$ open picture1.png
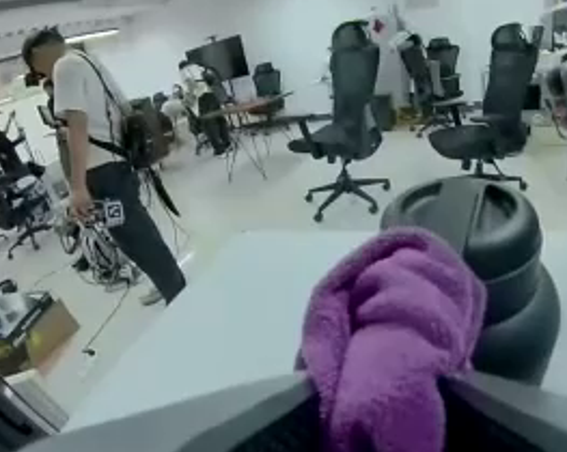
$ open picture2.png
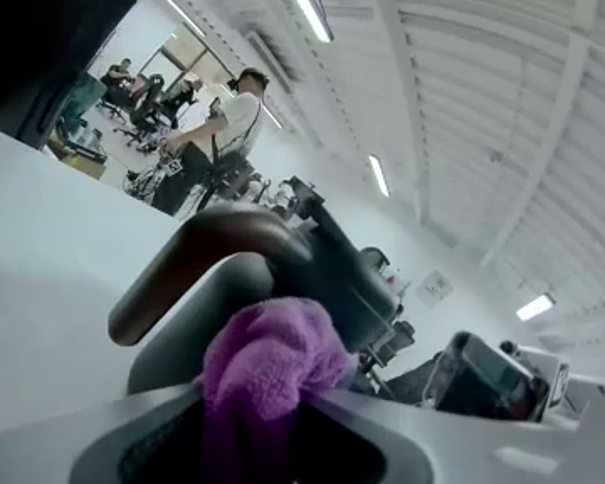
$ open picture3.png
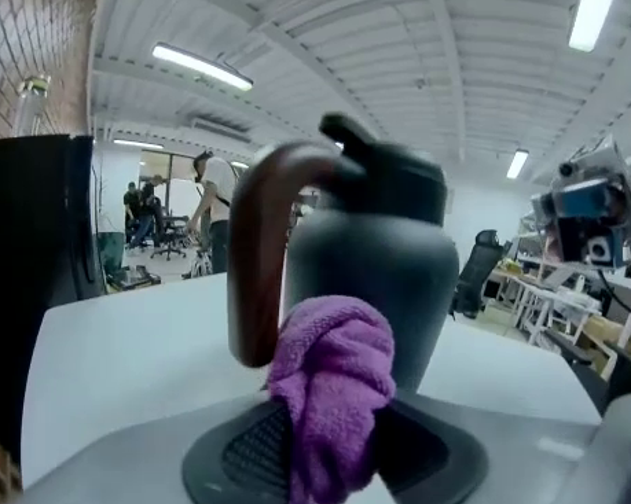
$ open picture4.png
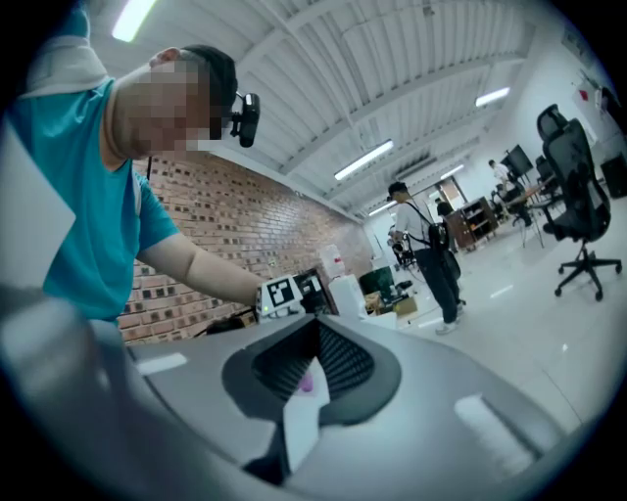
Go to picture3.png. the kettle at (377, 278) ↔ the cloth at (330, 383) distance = 6 centimeters
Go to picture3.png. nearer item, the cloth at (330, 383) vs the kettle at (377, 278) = the cloth
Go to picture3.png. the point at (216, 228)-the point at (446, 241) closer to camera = the point at (446, 241)
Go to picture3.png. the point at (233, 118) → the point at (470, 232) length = 550 centimeters
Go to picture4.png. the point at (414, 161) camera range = 355 centimeters
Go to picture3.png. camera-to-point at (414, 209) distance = 12 centimeters
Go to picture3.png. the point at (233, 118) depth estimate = 392 centimeters
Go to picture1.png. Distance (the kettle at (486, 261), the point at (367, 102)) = 205 centimeters
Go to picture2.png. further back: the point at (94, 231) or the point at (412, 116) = the point at (412, 116)
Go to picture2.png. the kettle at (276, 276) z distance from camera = 16 centimeters
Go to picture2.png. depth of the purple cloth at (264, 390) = 8 centimeters
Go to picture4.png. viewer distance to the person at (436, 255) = 110 centimeters
